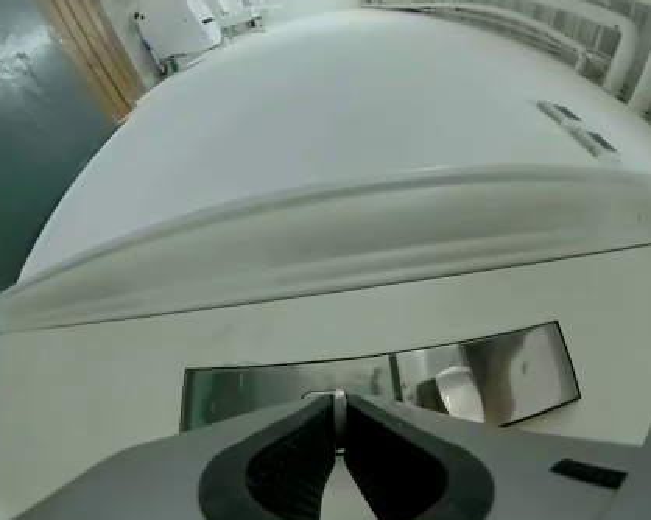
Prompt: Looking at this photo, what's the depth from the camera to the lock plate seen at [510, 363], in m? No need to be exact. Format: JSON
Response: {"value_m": 0.14}

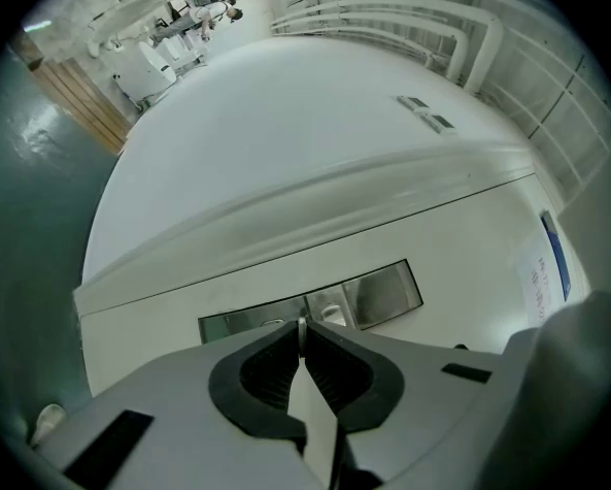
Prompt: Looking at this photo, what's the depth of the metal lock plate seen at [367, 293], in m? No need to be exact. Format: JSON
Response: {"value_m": 0.19}

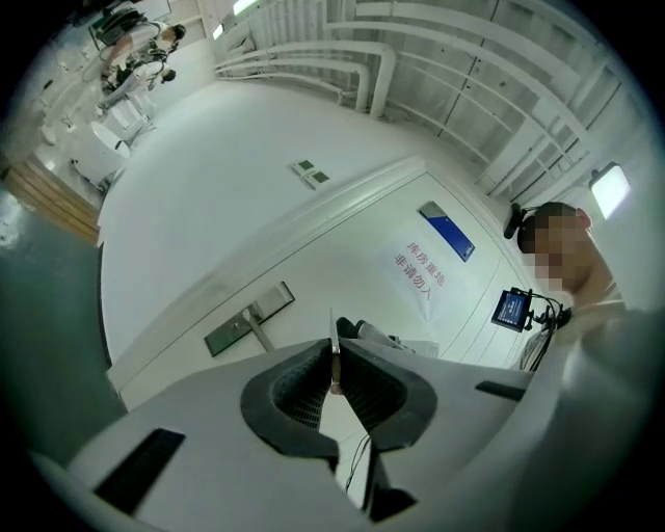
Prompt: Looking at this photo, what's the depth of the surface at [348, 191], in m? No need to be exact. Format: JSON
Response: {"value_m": 0.57}

